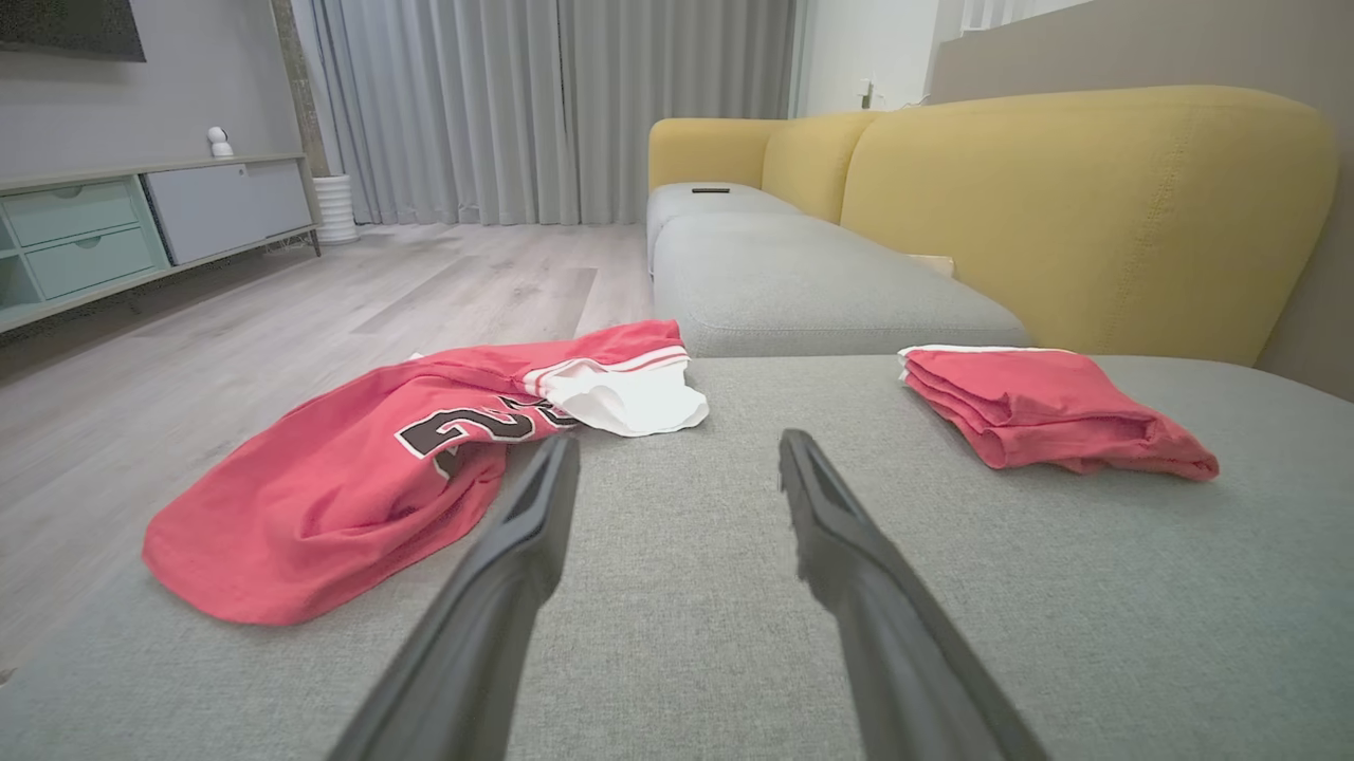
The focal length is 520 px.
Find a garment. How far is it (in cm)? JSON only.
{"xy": [360, 484], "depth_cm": 27.2}
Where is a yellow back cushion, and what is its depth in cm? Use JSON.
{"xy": [810, 146], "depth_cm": 197.4}
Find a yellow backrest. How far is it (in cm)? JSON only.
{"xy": [1121, 207], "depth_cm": 68.6}
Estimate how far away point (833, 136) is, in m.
1.773
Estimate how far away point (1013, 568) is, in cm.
27.2
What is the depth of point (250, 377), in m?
1.384
